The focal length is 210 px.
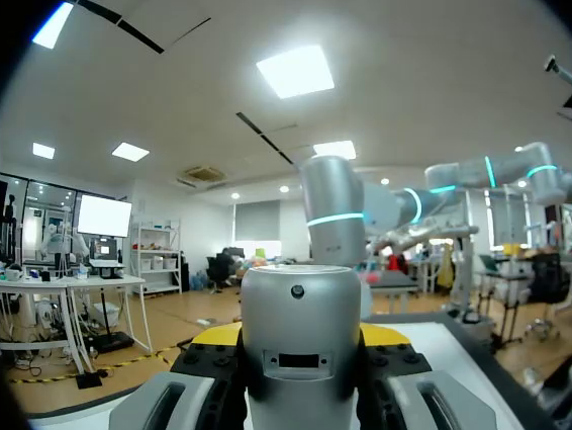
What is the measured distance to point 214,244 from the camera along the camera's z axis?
5.939 m

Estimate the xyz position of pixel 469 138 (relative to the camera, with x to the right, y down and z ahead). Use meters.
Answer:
(2.739, -1.275, 2.220)

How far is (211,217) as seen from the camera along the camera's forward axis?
597.0 centimetres

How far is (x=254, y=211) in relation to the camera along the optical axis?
19.960 ft

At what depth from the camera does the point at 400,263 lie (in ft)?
12.005

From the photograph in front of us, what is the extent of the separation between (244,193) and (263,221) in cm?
99.8

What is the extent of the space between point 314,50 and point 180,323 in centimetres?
346.4

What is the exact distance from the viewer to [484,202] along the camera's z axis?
3844 mm

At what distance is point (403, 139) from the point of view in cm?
274.4

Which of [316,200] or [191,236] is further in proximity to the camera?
[191,236]

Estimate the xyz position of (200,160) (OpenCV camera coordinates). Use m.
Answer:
(-1.557, -1.006, 3.601)

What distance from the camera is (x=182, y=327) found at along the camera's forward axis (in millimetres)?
2314

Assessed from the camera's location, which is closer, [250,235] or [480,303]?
[480,303]

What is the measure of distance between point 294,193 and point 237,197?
1534 millimetres

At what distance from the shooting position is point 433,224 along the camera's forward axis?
1317 millimetres

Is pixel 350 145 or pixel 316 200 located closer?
pixel 316 200

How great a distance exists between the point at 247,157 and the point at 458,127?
3.415 metres
